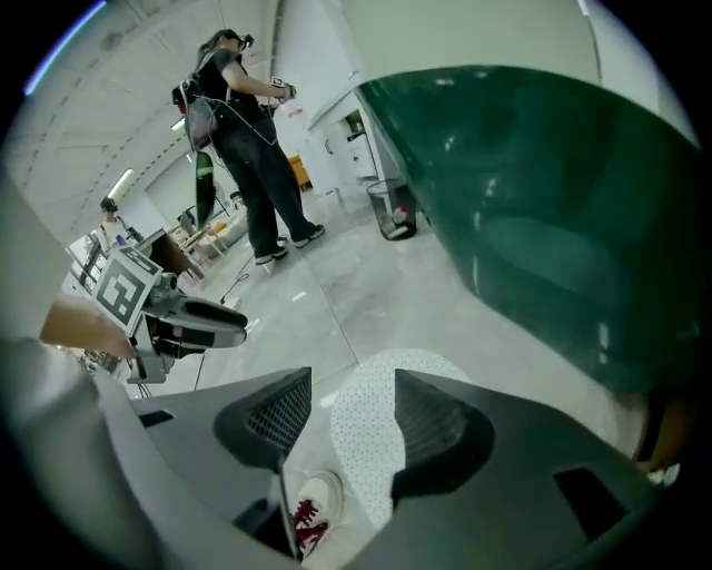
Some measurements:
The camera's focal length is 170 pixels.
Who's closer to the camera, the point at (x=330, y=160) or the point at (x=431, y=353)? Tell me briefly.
Closer: the point at (x=431, y=353)
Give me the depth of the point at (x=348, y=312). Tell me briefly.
Maybe 619 mm.
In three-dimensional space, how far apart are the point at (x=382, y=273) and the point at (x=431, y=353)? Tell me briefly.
Around 384 mm.
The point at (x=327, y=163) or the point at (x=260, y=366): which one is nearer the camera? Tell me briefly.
Should be the point at (x=260, y=366).
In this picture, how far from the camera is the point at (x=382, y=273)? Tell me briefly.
Maybe 707 mm.
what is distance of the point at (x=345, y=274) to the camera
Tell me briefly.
Somewhere near 778 mm.
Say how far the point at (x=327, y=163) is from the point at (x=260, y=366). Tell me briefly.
roughly 1576 mm
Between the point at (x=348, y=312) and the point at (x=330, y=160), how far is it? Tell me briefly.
About 1276 mm apart.
